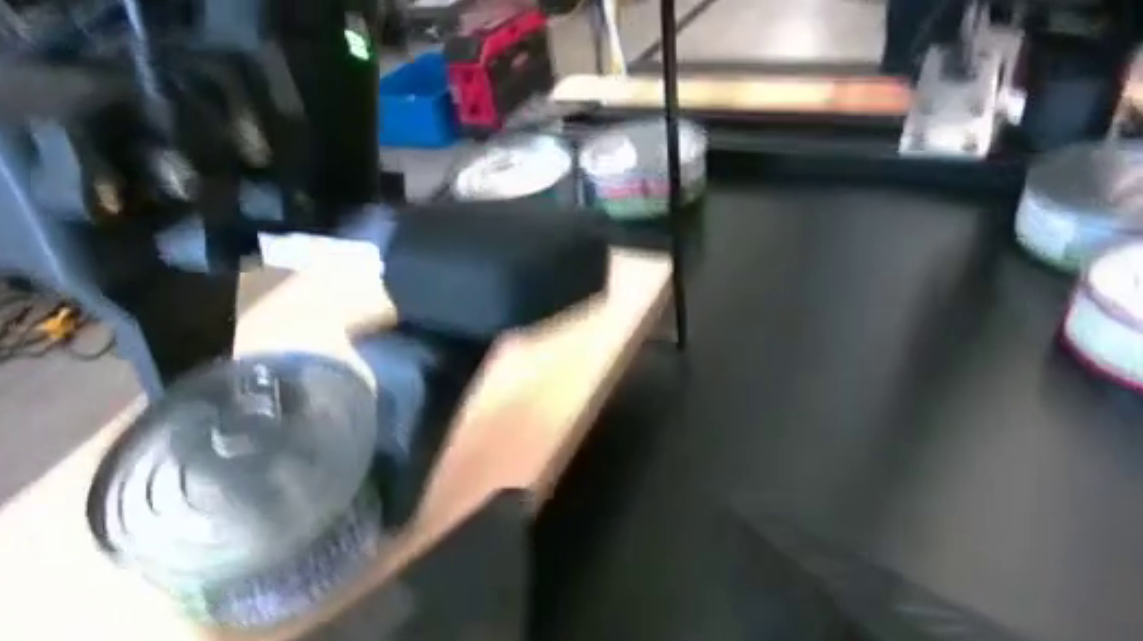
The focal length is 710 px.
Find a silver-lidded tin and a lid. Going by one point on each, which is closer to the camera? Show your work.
Silver-lidded tin: pixel (1113, 190), depth ≈ 35.9 cm
Lid: pixel (232, 474), depth ≈ 18.9 cm
Compare the depths: 18.9 < 35.9
Answer: lid
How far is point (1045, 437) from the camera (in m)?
0.288
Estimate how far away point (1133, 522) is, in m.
0.253
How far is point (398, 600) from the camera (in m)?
0.068
